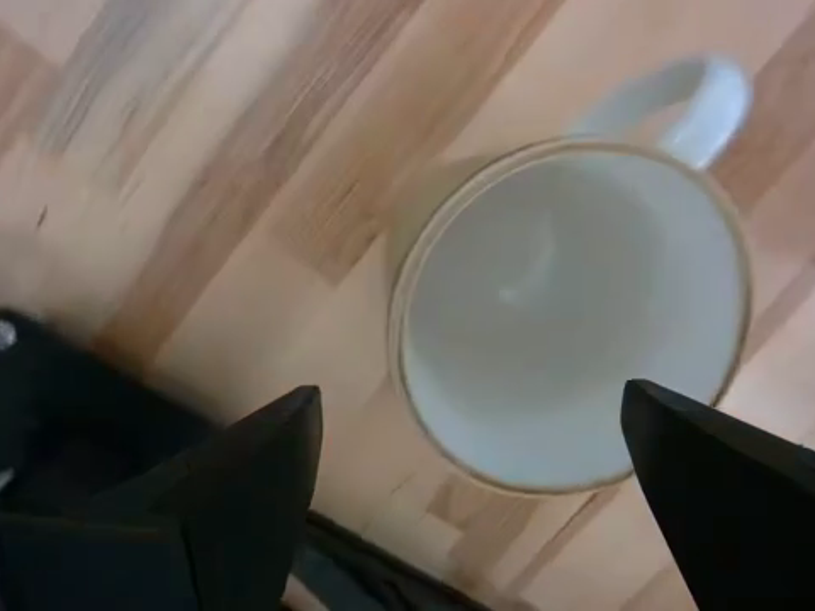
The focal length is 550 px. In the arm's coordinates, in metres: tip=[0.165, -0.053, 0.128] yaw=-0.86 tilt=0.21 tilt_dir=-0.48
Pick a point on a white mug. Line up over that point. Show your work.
White mug: at (576, 314)
Going straight down, the gripper lands at: (382, 269)
Offset right in the image ≈ 0.090 m
Offset up in the image ≈ -0.024 m
Image right, in the arm's axes = (cos(yaw), sin(yaw)) = (cos(-0.86), sin(-0.86)) = (0.652, -0.758)
Image up, in the arm's axes = (-sin(yaw), cos(yaw)) = (0.758, 0.652)
Move = offset right × image right + offset up × image up = 0.090 × (0.652, -0.758) + (-0.024) × (0.758, 0.652) = (0.040, -0.084) m
Target = tip + move = (0.165, -0.053) + (0.040, -0.084) = (0.205, -0.137) m
Length of the move = √(0.040² + (-0.084)²) = 0.093 m
Lined up before the move (within 0.02 m)? 0.093 ≥ 0.02, so no
